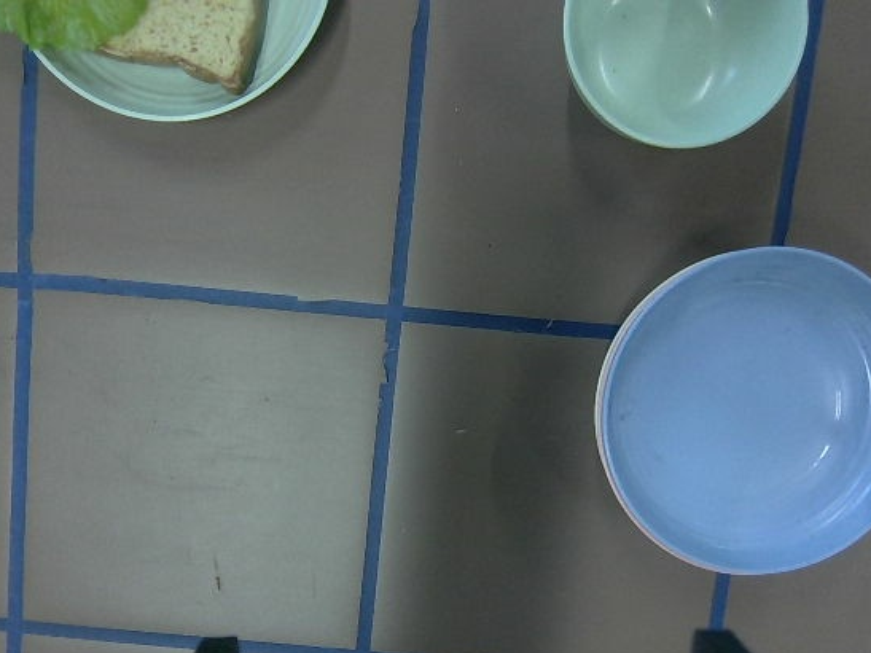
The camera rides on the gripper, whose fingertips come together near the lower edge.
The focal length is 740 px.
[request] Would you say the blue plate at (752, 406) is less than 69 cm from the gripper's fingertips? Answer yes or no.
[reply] yes
